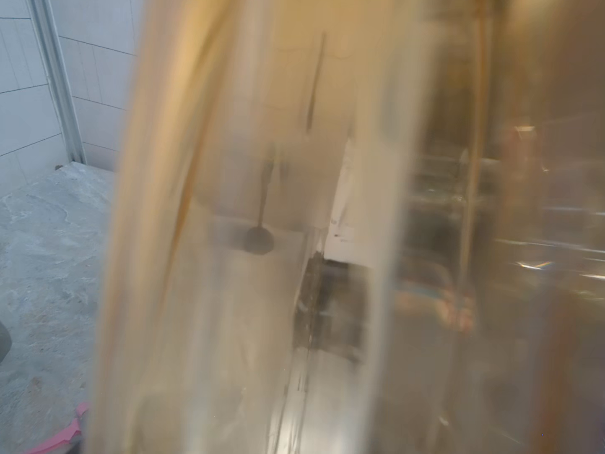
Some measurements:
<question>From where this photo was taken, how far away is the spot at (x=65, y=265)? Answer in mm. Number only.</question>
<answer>510</answer>
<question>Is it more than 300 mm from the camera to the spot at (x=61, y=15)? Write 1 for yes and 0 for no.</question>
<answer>1</answer>
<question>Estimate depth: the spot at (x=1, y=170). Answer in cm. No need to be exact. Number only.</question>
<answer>62</answer>
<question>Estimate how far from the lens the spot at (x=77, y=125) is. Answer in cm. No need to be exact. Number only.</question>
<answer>75</answer>
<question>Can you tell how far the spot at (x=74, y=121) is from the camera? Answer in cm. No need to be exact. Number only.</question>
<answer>75</answer>
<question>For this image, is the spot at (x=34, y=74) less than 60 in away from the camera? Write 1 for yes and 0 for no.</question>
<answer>1</answer>
